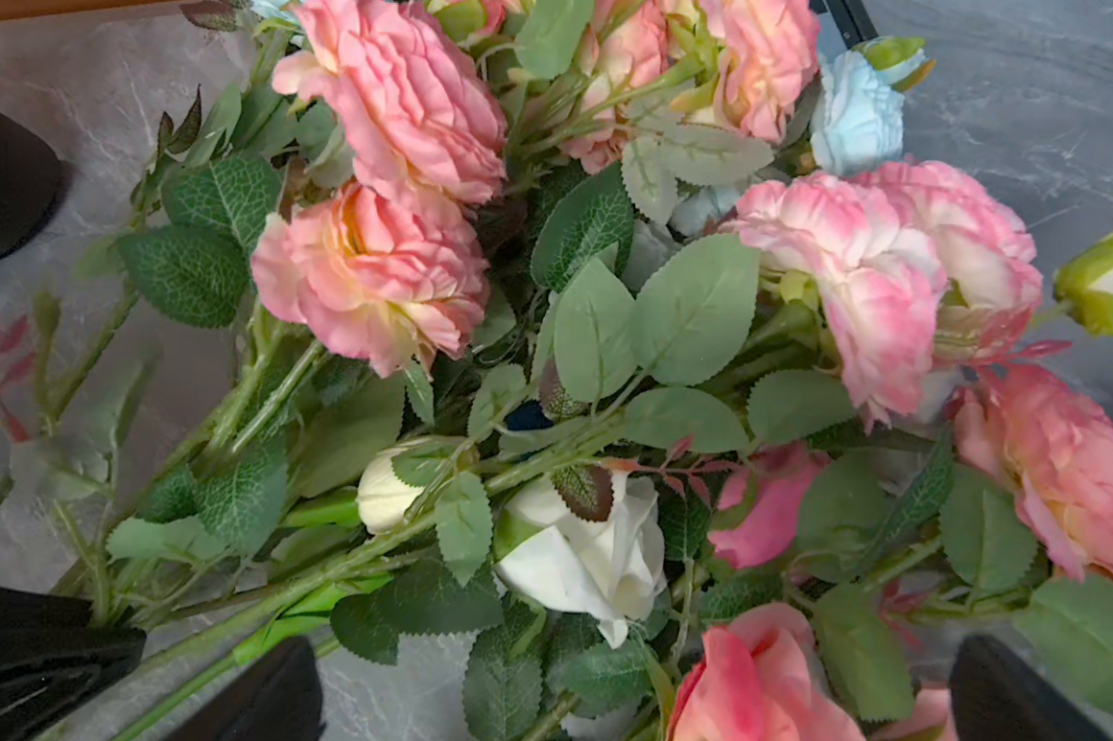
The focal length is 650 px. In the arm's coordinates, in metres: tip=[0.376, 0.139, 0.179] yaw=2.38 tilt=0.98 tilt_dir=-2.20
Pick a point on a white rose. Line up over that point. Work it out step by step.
White rose: at (587, 567)
Spot straight below the gripper: (700, 678)
Gap right in the image ~ -0.035 m
Gap up in the image ~ 0.028 m
Image right, in the arm's axes = (cos(yaw), sin(yaw)) = (cos(2.38), sin(2.38)) = (-0.724, 0.690)
Image up, in the arm's axes = (-sin(yaw), cos(yaw)) = (-0.690, -0.724)
Move = gap right * image right + gap up * image up = -0.035 * (-0.724, 0.690) + 0.028 * (-0.690, -0.724) = (0.006, -0.044) m
Goal = tip + move = (0.376, 0.139) + (0.006, -0.044) = (0.382, 0.095) m
Length of the move = sqrt(0.006**2 + (-0.044)**2) = 0.044 m
Lined up to begin with (within 0.02 m)? 0.044 >= 0.02, so no
